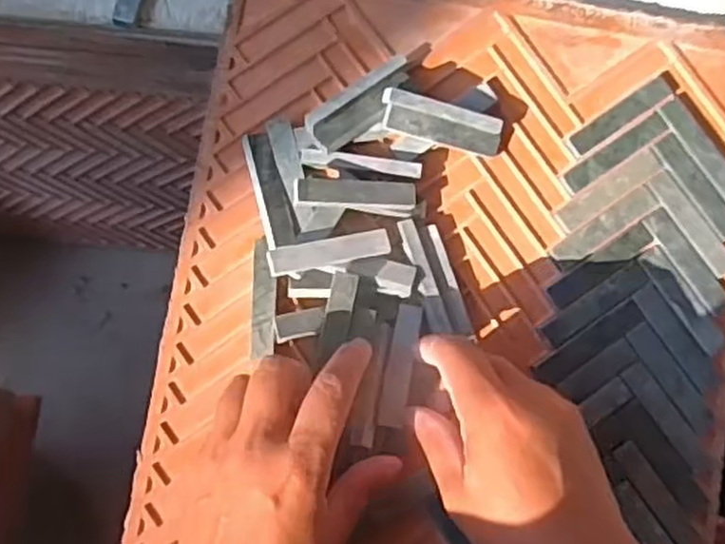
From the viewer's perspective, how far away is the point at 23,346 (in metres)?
0.817

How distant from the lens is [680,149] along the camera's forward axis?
0.408m

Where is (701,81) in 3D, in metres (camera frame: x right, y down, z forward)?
(0.181, -0.102, 0.418)

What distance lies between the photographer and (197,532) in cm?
32.2

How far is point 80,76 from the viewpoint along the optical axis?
1.857ft

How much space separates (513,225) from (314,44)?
0.475ft

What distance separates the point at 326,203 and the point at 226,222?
2.25 inches

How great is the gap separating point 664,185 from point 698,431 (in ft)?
0.415

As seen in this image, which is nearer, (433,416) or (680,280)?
(433,416)

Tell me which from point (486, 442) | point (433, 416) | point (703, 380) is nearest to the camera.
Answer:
point (486, 442)

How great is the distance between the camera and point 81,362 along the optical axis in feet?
2.737

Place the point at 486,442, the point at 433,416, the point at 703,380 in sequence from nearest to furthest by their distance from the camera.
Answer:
the point at 486,442 < the point at 433,416 < the point at 703,380

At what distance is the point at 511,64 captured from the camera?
0.414 meters

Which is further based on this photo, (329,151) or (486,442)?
(329,151)

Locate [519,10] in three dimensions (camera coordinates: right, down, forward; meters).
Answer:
(0.084, -0.141, 0.415)

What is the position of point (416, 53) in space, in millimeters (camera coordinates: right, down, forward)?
(29, -118, 411)

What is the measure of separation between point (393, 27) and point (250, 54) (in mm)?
79

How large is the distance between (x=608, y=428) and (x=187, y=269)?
230 millimetres

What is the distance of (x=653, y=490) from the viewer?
15.27 inches

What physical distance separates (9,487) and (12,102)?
309mm

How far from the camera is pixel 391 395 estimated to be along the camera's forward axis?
38.0 cm

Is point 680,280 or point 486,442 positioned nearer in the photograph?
point 486,442

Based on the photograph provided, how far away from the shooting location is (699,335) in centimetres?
39.9
